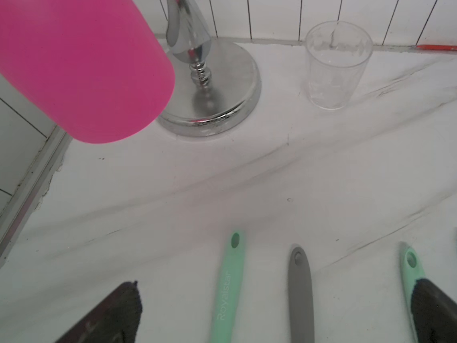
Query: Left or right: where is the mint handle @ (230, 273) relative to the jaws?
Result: left
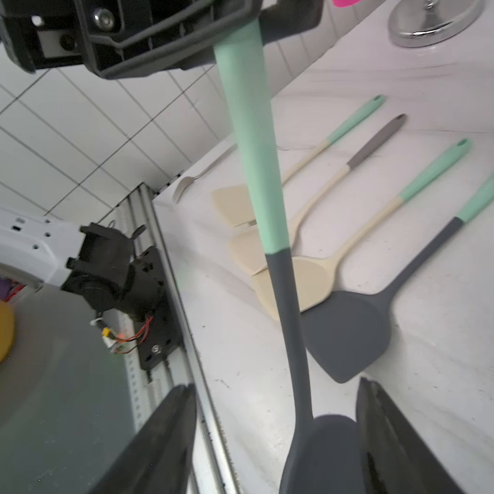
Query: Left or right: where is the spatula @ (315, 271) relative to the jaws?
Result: right
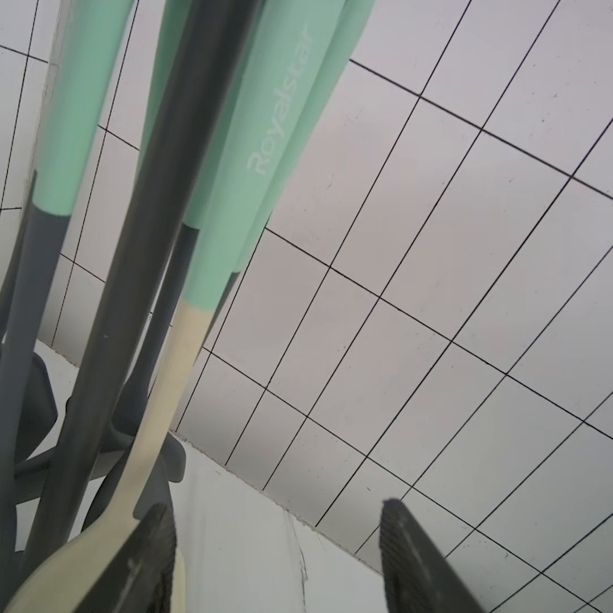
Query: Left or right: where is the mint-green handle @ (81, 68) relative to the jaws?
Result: left
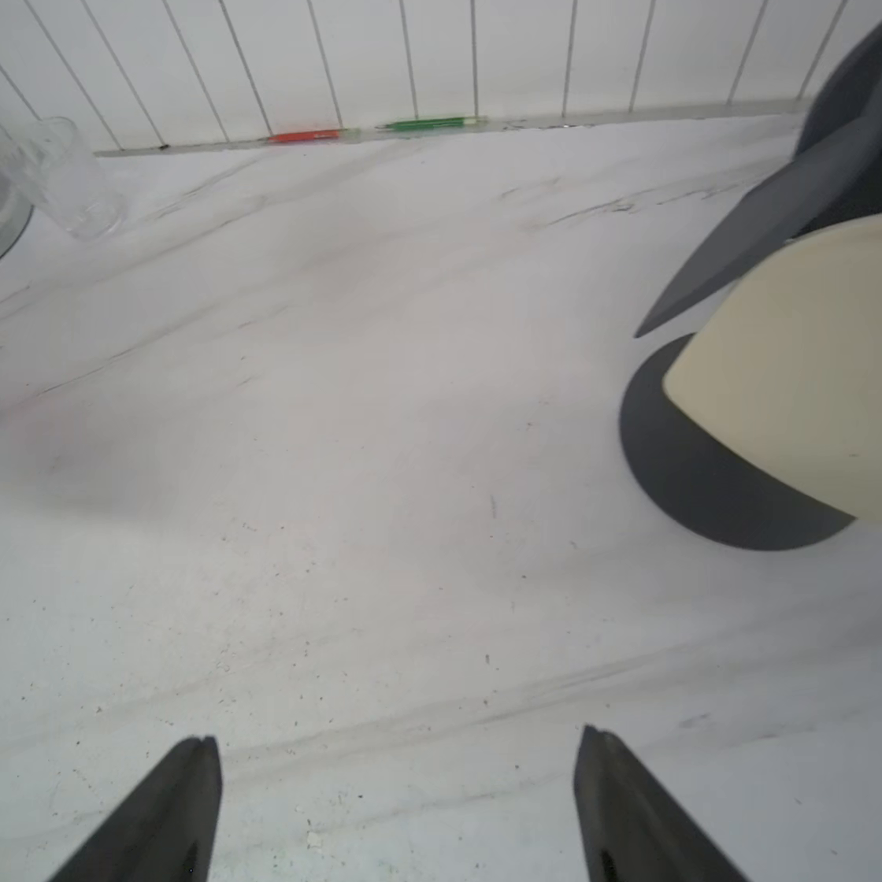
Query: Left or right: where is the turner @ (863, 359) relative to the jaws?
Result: right
